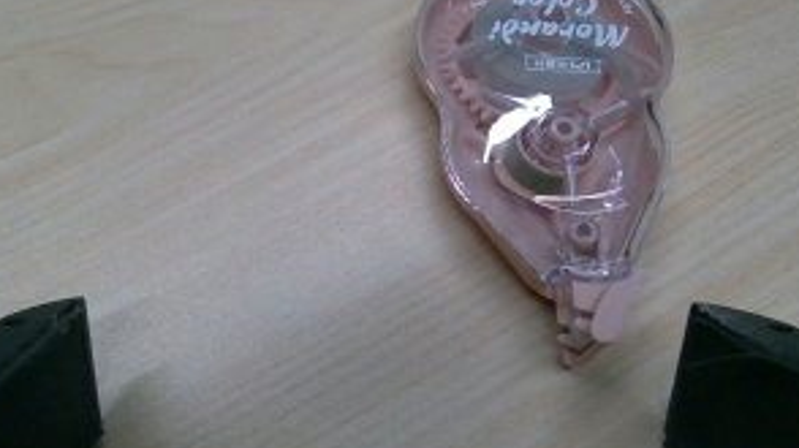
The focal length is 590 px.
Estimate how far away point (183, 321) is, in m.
0.107
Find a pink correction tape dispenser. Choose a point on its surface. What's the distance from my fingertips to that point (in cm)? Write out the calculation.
Where the fingertips would meet: pixel (379, 332), depth ≈ 11.4 cm
Pink correction tape dispenser: pixel (542, 39), depth ≈ 11.6 cm
Ahead = object depth - fingertip depth = 11.6 - 11.4 = 0.2 cm
Right of the fingertips ≈ 3.2 cm
Down from the fingertips ≈ -5.8 cm
Straight-line distance = √(ahead² + right² + down²) = √(0.2² + 3.2² + (-5.8)²) = 6.6 cm
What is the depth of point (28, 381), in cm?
6.9
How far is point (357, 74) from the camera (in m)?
0.133
